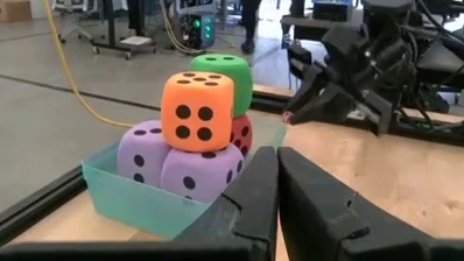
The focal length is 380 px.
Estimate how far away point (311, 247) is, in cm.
7.5
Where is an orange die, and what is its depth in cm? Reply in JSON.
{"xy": [197, 91], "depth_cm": 41.9}
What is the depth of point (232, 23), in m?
5.64
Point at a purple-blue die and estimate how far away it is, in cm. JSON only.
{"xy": [142, 147], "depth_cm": 45.5}
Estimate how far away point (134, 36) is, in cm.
475.1
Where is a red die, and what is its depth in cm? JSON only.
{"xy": [241, 136], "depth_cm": 49.9}
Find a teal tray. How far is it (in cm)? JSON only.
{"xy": [129, 202], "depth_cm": 44.0}
